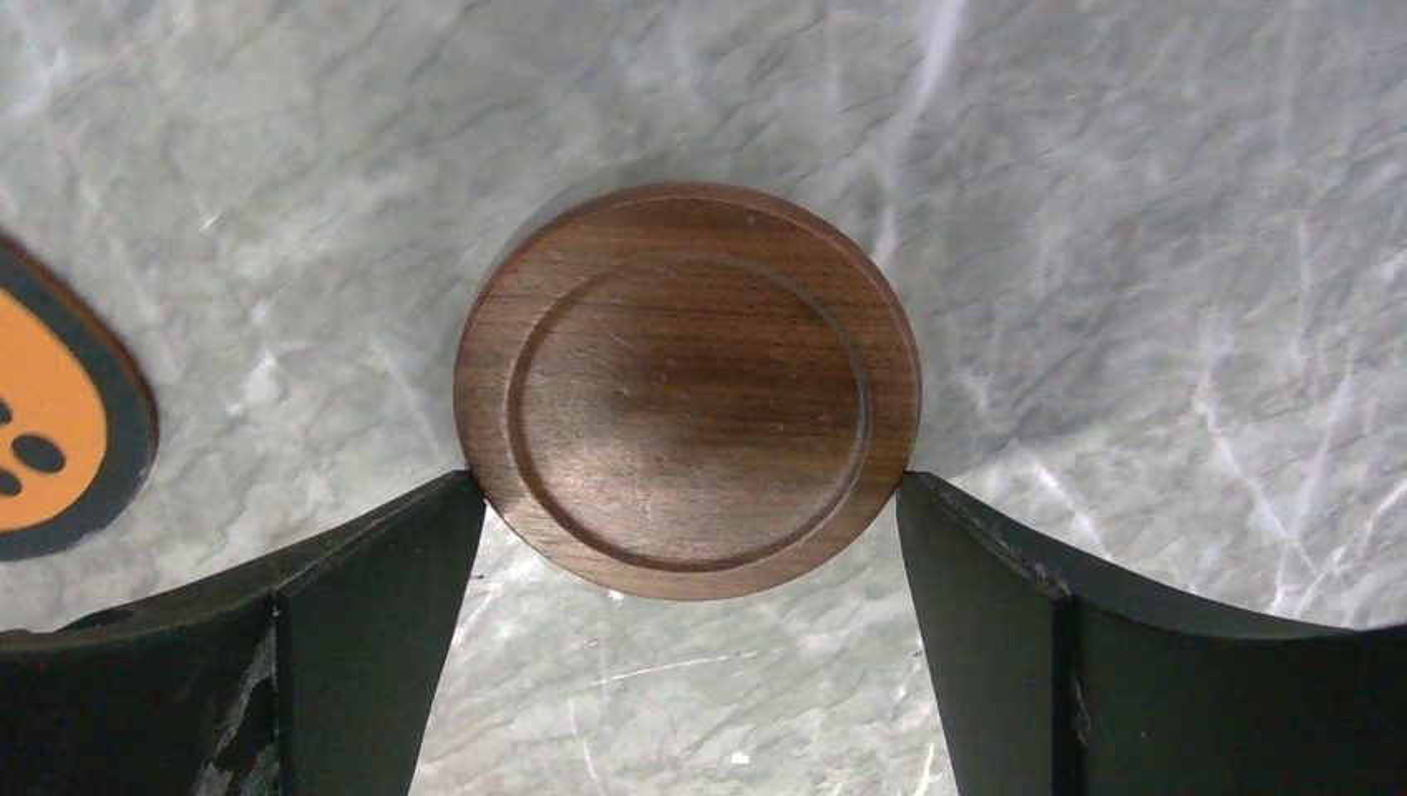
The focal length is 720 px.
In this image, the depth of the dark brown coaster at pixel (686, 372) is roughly 5 in.
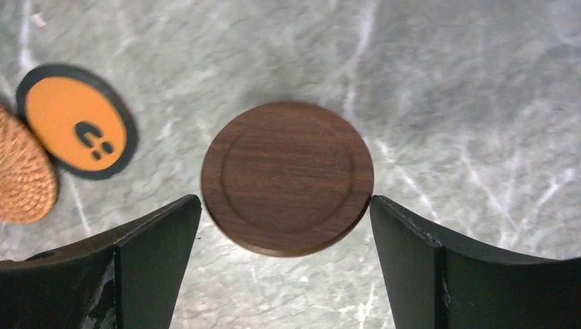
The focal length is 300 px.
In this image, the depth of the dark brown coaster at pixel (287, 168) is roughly 6 in.
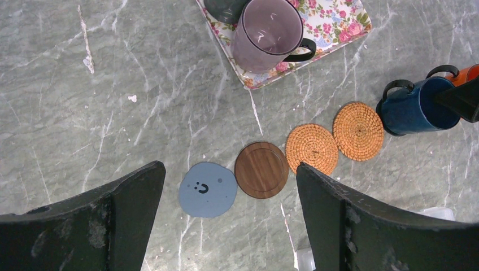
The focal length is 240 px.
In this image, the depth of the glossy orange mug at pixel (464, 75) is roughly 16 in.
